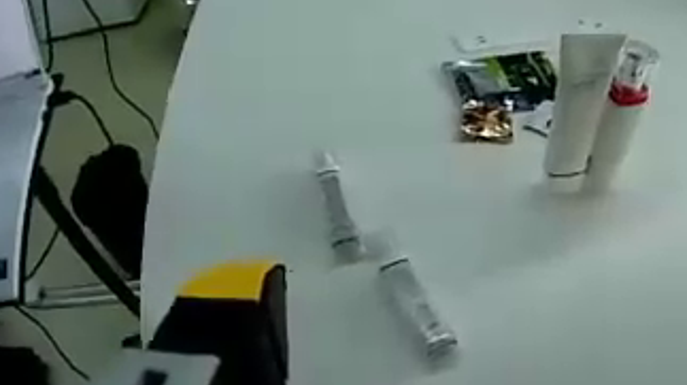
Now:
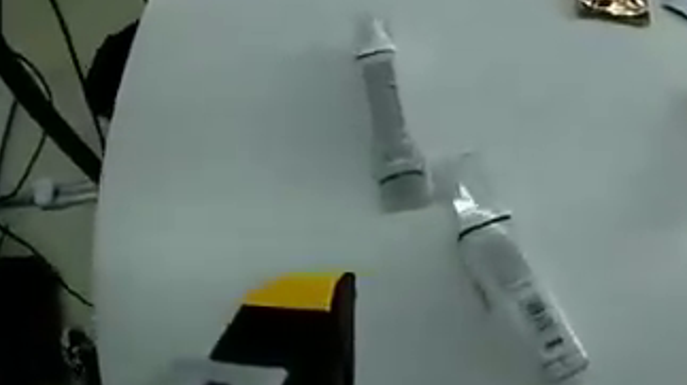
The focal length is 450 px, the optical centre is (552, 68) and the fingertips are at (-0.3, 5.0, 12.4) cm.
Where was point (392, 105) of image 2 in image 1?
[338, 202]
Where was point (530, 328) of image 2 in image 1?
[421, 320]
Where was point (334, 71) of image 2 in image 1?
[300, 184]
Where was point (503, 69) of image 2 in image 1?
[409, 178]
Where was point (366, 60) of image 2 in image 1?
[321, 176]
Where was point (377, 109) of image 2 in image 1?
[329, 204]
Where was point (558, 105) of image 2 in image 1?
[444, 198]
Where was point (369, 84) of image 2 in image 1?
[323, 189]
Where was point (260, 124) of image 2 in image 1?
[253, 218]
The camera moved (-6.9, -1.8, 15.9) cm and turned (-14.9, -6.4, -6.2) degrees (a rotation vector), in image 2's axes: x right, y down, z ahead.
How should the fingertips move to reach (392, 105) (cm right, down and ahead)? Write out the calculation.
Same point in image 1: (338, 202)
Lens distortion: too large to triangulate
Depth by eye ≈ 23.4 cm
Right of the camera ≈ -8.7 cm
Down from the camera ≈ 2.0 cm
Offset = (right, down, depth) - fingertips = (-8.7, 2.0, 23.4) - (-0.3, 5.0, 12.4) = (-8.4, -3.0, 11.0) cm
Would closing now pinch that exact spot? no
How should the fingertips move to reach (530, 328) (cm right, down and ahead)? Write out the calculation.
Same point in image 1: (421, 320)
Lens distortion: too large to triangulate
Depth by eye ≈ 17.4 cm
Right of the camera ≈ -1.0 cm
Down from the camera ≈ 11.4 cm
Offset = (right, down, depth) - fingertips = (-1.0, 11.4, 17.4) - (-0.3, 5.0, 12.4) = (-0.7, 6.4, 5.0) cm
Would closing now pinch that exact spot? no
